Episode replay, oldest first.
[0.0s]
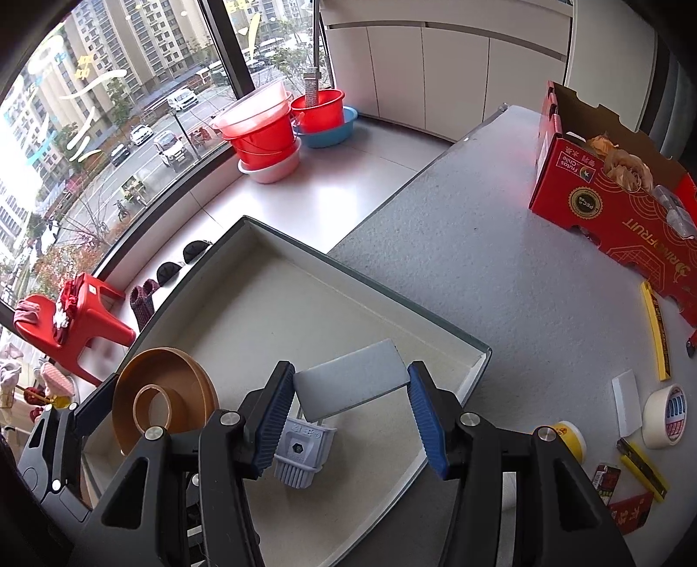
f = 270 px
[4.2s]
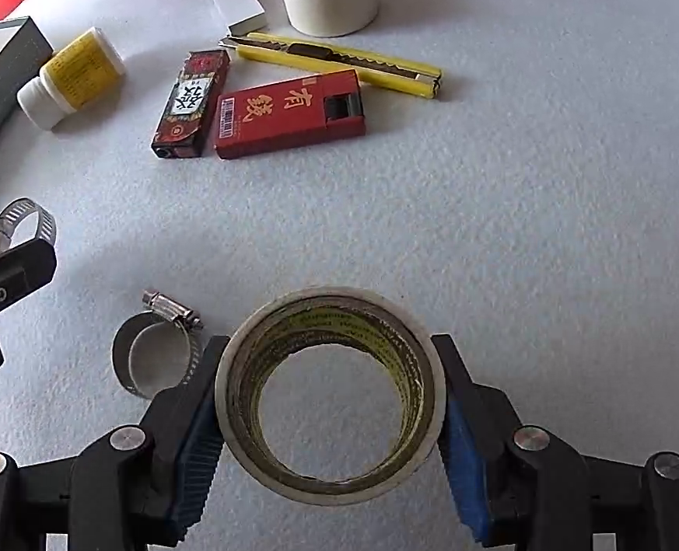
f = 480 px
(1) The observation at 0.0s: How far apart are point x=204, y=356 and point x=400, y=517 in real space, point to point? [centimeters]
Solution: 17.9 centimeters
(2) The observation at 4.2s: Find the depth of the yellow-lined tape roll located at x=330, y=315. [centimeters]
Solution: 10.6 centimeters
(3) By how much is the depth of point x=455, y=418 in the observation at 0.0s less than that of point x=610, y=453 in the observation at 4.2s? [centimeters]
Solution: 6.5 centimeters
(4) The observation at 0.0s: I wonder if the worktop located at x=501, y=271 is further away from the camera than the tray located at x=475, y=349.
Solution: yep
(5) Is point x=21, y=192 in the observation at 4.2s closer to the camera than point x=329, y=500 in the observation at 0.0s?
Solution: nope
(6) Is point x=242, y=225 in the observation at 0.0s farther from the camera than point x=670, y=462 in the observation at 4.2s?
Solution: yep
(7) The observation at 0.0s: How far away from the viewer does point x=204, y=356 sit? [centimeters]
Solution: 18.3 centimeters
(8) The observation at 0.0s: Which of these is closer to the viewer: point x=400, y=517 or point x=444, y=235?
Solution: point x=400, y=517
